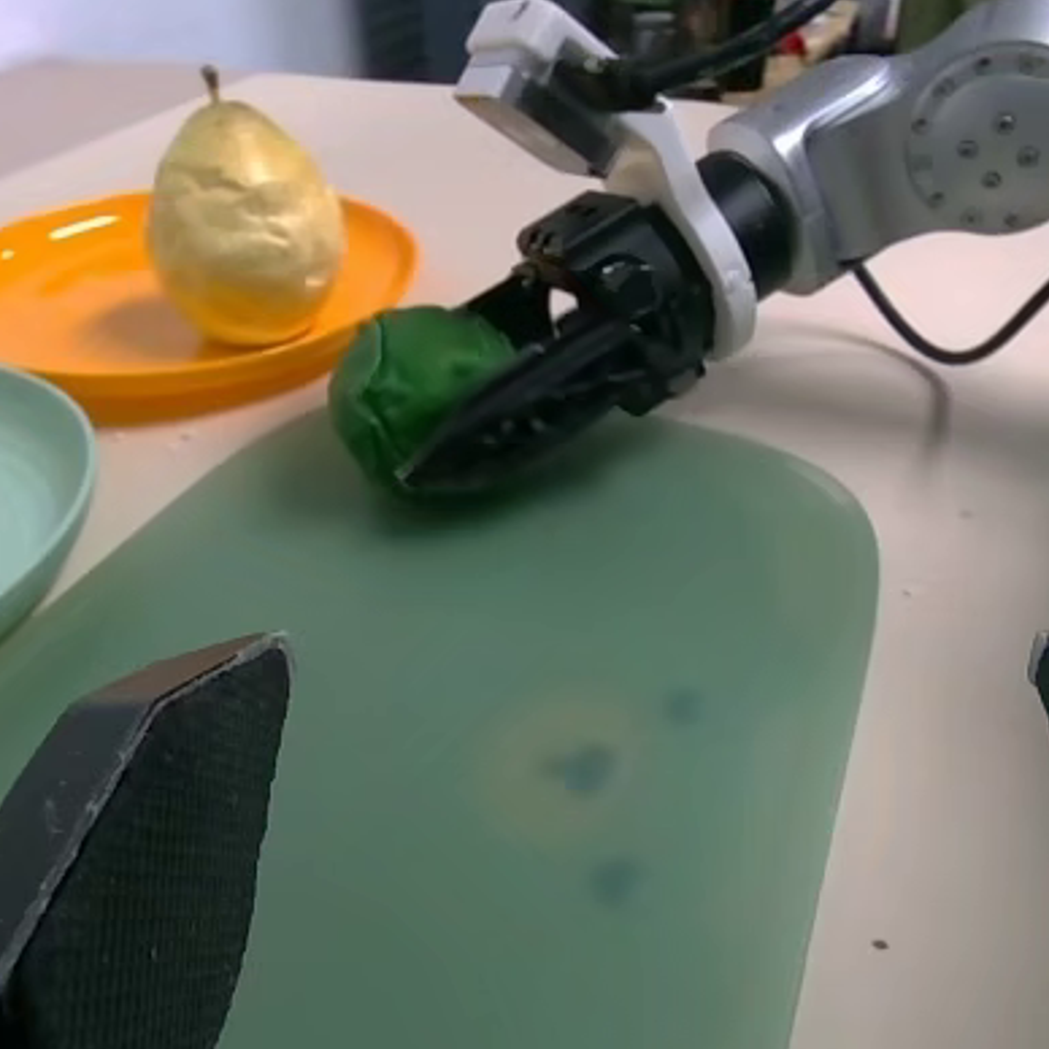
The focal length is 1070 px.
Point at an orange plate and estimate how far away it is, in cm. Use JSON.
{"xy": [52, 296], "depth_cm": 44.6}
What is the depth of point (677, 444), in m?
0.350
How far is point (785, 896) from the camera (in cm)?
21.3
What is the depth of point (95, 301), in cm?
44.3
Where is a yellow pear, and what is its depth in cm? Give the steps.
Position in the image: (244, 233)
Edges: (198, 324), (287, 135)
Size in the image = √((287 − 198)² + (324 − 135)²) = 209 px
Actual size ≈ 7.5 cm
Distance = focal length × actual size ÷ size in the image = 1070 × 7.5 ÷ 209 = 38.4 cm
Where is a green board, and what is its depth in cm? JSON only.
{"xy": [560, 763], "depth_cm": 24.0}
